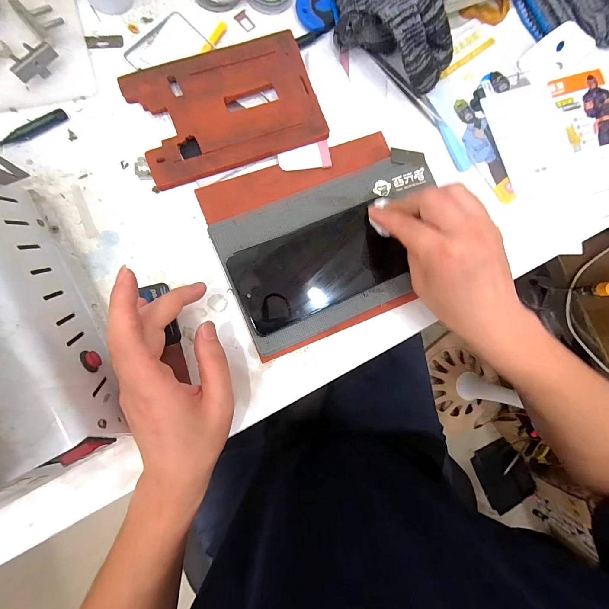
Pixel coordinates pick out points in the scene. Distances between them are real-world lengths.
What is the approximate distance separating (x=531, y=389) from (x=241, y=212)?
0.296 meters

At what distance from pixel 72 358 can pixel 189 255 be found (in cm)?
11.9

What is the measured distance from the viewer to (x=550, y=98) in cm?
32.5

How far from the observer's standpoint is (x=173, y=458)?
198mm

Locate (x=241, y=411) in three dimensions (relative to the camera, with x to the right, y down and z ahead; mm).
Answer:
(-56, 96, 264)

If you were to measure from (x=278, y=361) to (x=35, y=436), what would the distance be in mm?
168

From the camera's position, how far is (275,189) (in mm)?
281

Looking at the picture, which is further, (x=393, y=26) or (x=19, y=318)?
(x=393, y=26)

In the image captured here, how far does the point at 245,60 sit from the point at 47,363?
0.996 feet

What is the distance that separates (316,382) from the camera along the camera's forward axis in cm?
27.3

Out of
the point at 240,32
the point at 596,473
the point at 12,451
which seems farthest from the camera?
the point at 240,32

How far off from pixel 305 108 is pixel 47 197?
0.246 m

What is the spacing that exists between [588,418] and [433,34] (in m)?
0.357

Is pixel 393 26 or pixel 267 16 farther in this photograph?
pixel 267 16

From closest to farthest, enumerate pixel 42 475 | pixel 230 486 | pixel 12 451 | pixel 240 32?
pixel 12 451 < pixel 42 475 < pixel 240 32 < pixel 230 486

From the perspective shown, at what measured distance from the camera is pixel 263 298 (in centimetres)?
25.7

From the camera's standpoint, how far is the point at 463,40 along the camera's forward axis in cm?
32.0

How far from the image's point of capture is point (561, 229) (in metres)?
0.319

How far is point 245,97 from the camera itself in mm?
285

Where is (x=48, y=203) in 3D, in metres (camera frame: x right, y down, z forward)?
(-0.224, -0.088, 0.259)

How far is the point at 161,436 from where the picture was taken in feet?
0.620

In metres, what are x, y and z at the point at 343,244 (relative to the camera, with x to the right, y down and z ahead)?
(0.035, -0.055, 0.268)
